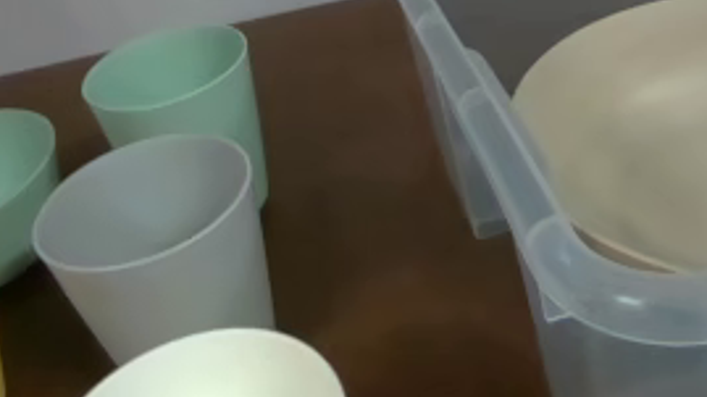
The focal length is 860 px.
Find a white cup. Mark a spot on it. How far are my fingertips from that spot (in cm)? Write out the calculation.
Where the fingertips would meet: pixel (397, 386), depth ≈ 9.5 cm
White cup: pixel (148, 227), depth ≈ 33.2 cm
Forward = object depth - fingertip depth = 33.2 - 9.5 = 23.7 cm
Right of the fingertips ≈ -9.9 cm
Down from the fingertips ≈ 2.2 cm
Straight-line distance = √(forward² + right² + down²) = √(23.7² + (-9.9)² + 2.2²) = 25.8 cm
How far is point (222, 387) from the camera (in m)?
0.245
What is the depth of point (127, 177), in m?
0.325
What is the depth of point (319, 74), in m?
0.539
